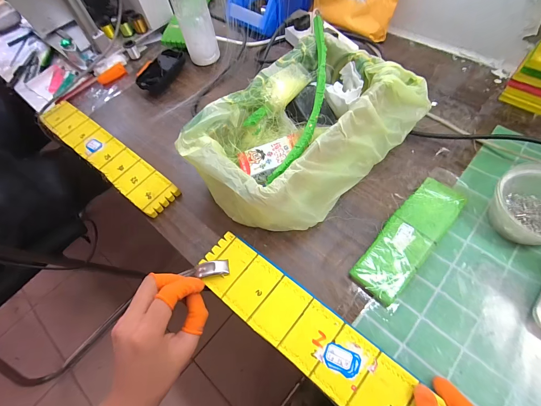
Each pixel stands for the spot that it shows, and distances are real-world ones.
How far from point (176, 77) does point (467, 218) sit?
1.837 ft

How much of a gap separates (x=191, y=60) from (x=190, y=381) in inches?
36.54

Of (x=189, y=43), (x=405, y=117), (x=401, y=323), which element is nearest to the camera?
(x=401, y=323)

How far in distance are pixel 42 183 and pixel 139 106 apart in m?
0.31

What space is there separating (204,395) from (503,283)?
35.45 inches

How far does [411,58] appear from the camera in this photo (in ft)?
1.70

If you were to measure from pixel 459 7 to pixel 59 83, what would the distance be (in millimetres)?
779

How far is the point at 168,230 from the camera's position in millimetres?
387

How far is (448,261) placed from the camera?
1.079 ft

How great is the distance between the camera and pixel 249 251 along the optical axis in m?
0.33

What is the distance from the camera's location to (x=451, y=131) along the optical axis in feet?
1.39

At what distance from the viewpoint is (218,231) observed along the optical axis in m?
0.38

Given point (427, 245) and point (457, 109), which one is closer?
point (427, 245)

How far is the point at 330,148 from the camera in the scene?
0.32 metres

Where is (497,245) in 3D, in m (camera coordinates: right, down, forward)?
(0.277, 0.052, 0.332)

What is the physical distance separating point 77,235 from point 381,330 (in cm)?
71.8

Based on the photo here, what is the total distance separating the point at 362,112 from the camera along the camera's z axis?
33.2 cm

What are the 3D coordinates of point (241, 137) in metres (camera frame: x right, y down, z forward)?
(-0.039, -0.088, 0.362)

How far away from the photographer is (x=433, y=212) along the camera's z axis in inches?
13.74

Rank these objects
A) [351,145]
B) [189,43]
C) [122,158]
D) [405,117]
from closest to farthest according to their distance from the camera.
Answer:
[351,145] → [405,117] → [122,158] → [189,43]

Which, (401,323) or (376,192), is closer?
(401,323)

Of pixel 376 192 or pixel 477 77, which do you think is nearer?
pixel 376 192

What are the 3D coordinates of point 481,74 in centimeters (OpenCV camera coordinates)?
(37.6, -23.0, 48.6)
